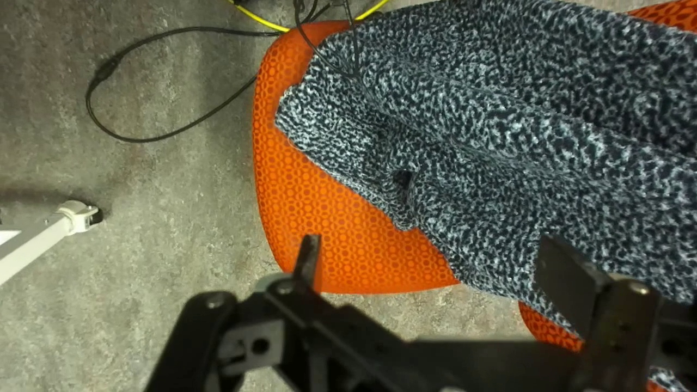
At what distance from the camera does the point at x=120, y=24 appear? Round it. 106 cm
please estimate depth for the seat seen at x=351, y=244
Round it. 76 cm
Is it the point at x=7, y=195 or the point at x=372, y=369 that's farther from the camera? the point at x=7, y=195
